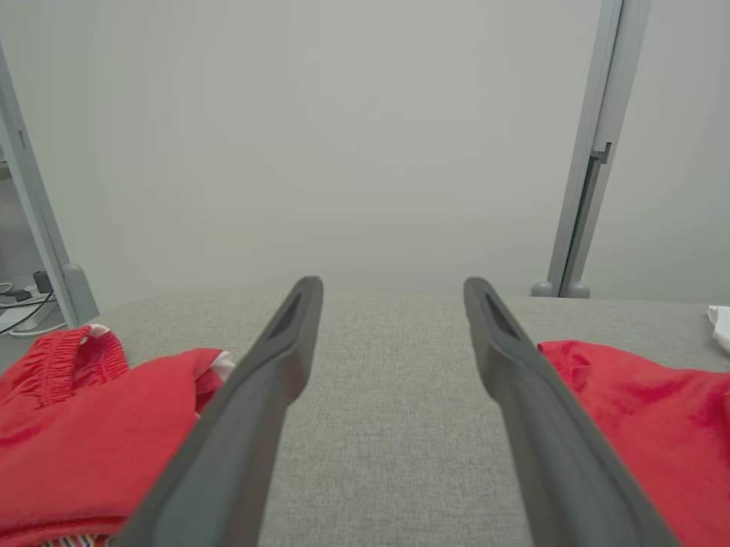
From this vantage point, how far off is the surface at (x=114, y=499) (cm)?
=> Seen from the camera, the surface at (x=114, y=499) lies at a depth of 16.7 cm.
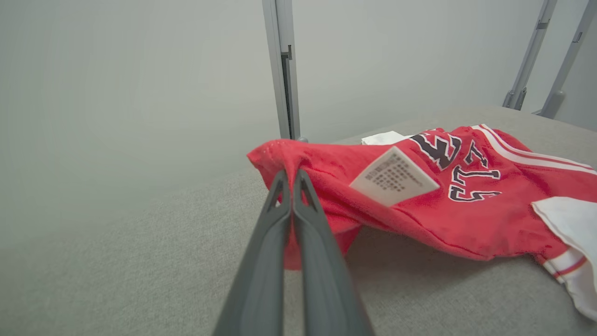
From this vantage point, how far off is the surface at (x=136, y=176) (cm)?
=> Seen from the camera, the surface at (x=136, y=176) lies at a depth of 56.5 cm.
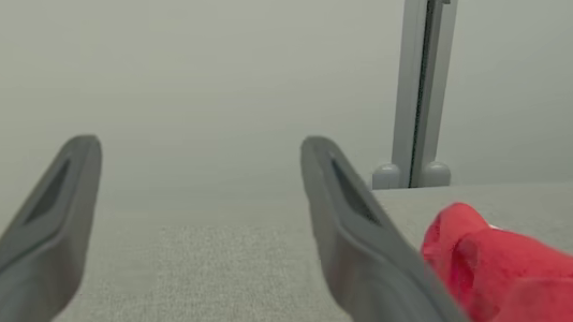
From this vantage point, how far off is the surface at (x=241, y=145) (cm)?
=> Seen from the camera, the surface at (x=241, y=145) lies at a depth of 73.9 cm.
